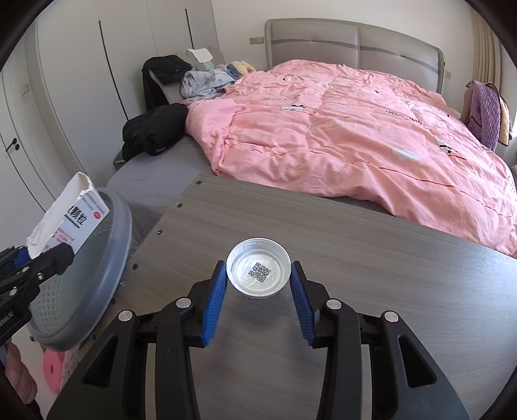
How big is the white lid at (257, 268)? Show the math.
Physical size ≈ 3.9 cm
Endpoints: (226, 268), (290, 268)
Size in the image = 290 - 226 = 64 px
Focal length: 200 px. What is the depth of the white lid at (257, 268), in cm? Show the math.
Distance = focal length · physical size / size in the image = 200 · 3.9 / 64 = 12.2 cm
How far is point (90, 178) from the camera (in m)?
1.01
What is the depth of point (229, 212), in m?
0.21
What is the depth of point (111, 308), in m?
0.14
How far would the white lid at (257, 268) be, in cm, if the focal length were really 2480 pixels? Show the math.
Distance = focal length · physical size / size in the image = 2480 · 3.9 / 64 = 151.1 cm
